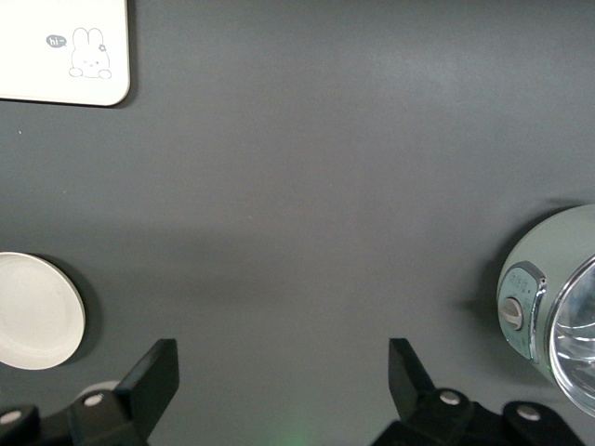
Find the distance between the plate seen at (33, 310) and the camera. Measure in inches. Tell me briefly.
22.6 inches.

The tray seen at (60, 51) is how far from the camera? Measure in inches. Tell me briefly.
Roughly 19.1 inches from the viewpoint.

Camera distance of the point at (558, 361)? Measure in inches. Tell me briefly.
Estimated at 16.1 inches.

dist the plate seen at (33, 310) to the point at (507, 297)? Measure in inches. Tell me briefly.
Roughly 27.9 inches in a straight line.

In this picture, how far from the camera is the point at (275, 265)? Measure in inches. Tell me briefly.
21.2 inches.

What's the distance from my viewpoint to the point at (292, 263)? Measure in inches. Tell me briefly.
Roughly 21.1 inches from the viewpoint.

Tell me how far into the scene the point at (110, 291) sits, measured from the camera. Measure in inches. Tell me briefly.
Maybe 22.2 inches.

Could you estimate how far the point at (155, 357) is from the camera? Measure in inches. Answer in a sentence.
It's 5.3 inches away.

